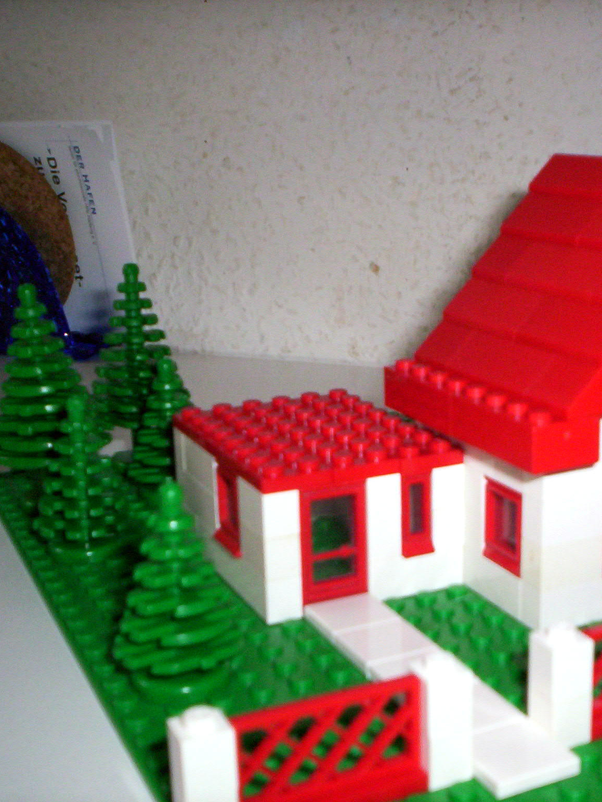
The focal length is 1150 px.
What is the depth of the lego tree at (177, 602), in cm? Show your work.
Edge pixels: (181, 489), (131, 675)
Actual size ~ 3.6 cm
Apparent size = sqrt((181 - 131)**2 + (675 - 489)**2) = 193 px
Distance from the camera = focal length * actual size / apparent size = 1150 * 3.6 / 193 = 21.5 cm
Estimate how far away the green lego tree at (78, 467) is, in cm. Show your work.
Edge pixels: (89, 396), (52, 546)
Actual size ~ 3.8 cm
Apparent size = sqrt((89 - 52)**2 + (546 - 396)**2) = 154 px
Distance from the camera = focal length * actual size / apparent size = 1150 * 3.8 / 154 = 28.4 cm
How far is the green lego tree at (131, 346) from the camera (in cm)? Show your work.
Edge pixels: (139, 270), (101, 414)
Actual size ~ 4.5 cm
Apparent size = sqrt((139 - 101)**2 + (414 - 270)**2) = 149 px
Distance from the camera = focal length * actual size / apparent size = 1150 * 4.5 / 149 = 34.7 cm
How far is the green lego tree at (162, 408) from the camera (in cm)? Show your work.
Edge pixels: (169, 348), (137, 482)
Actual size ~ 3.9 cm
Apparent size = sqrt((169 - 137)**2 + (482 - 348)**2) = 138 px
Distance from the camera = focal length * actual size / apparent size = 1150 * 3.9 / 138 = 32.5 cm
